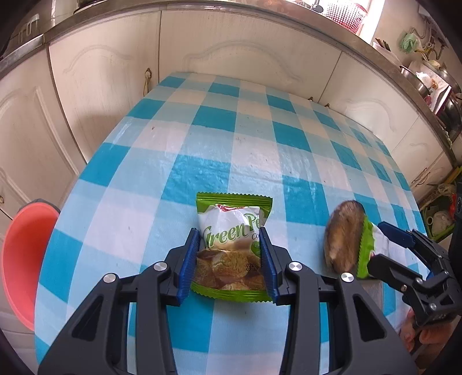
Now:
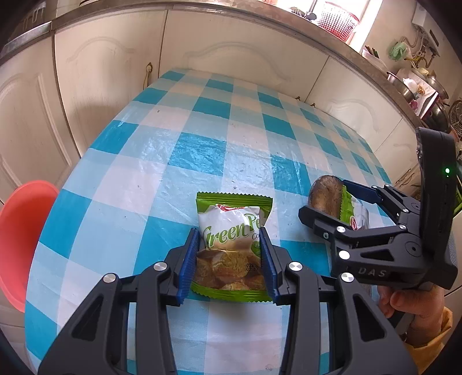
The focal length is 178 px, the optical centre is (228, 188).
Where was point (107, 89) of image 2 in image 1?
[107, 98]
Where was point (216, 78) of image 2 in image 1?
[220, 81]
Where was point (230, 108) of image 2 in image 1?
[235, 116]
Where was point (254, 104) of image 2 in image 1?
[262, 109]
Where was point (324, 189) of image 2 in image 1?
[344, 219]
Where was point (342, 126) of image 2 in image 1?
[358, 128]
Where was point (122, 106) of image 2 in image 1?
[124, 114]
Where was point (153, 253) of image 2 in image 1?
hidden
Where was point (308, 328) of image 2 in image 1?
on the gripper
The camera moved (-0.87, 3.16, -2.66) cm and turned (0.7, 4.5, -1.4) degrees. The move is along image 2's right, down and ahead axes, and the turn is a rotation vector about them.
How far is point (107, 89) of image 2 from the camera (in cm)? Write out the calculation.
In image 1: (107, 98)
Lens distortion: too large to triangulate
Depth by eye ≈ 37.6 cm
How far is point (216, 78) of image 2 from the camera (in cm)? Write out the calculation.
In image 1: (220, 81)
Lens distortion: too large to triangulate
Depth by eye ≈ 34.7 cm
